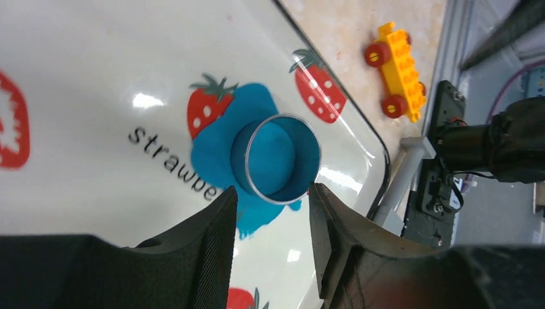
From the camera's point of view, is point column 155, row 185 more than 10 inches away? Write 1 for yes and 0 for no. 0
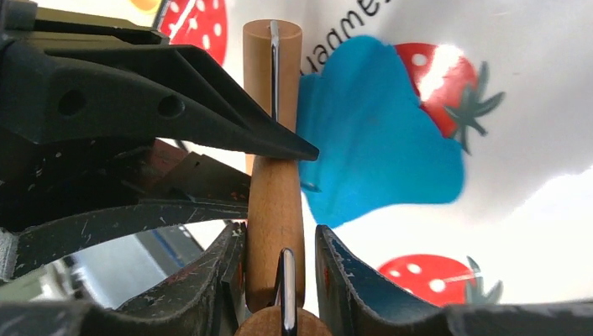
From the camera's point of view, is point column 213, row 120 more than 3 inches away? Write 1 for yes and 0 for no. 1
